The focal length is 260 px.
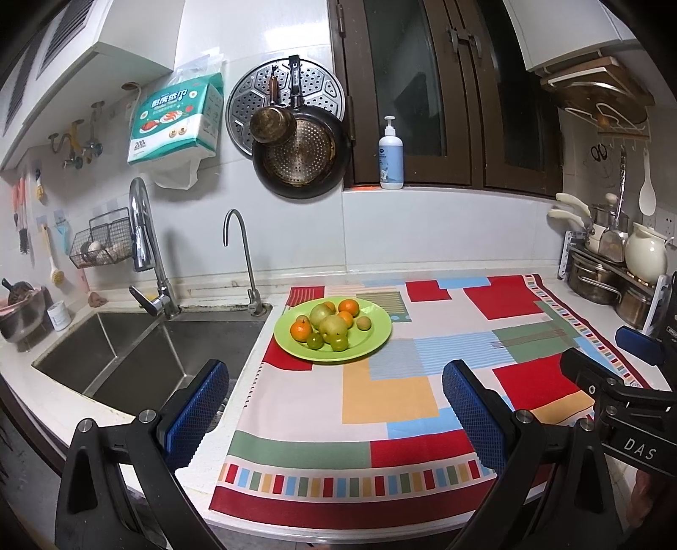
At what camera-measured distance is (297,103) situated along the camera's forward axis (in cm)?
48.4

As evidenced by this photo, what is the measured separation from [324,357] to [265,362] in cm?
9.9

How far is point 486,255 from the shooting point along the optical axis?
65.1cm

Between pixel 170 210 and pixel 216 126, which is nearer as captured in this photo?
pixel 216 126

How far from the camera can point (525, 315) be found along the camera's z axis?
482 mm

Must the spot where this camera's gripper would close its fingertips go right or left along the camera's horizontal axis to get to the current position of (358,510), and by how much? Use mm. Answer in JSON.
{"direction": "right", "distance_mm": 23}

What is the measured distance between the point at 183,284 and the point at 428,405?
0.73 m

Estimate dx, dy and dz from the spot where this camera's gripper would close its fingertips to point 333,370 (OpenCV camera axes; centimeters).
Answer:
(-0.3, 9.7, 26.9)

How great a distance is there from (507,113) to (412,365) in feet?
2.58

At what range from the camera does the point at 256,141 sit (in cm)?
51.5

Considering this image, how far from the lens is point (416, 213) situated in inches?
24.19

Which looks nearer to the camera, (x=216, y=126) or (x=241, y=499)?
(x=241, y=499)

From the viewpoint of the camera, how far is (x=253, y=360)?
1.397ft

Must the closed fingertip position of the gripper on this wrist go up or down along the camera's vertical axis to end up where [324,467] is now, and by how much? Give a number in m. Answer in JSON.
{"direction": "down", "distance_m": 0.167}

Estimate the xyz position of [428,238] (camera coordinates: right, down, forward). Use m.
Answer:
(0.243, -0.128, 0.639)

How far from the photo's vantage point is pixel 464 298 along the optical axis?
0.59 meters

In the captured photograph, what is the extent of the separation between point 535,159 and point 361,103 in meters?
0.59

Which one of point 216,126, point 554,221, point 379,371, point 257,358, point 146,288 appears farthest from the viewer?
point 146,288

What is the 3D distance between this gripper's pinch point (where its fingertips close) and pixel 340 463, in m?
0.20

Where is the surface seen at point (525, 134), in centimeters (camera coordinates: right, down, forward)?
(60.5, -48.7, 55.1)

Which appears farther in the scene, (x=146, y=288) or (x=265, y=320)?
(x=146, y=288)

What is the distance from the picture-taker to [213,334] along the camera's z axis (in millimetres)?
562

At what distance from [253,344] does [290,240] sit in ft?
0.92

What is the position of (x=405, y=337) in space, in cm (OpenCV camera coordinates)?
(13.1, 9.3, 46.8)

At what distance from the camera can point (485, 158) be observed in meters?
0.60

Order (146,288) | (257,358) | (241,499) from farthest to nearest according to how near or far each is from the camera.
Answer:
(146,288)
(257,358)
(241,499)

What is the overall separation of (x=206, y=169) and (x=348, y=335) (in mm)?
548
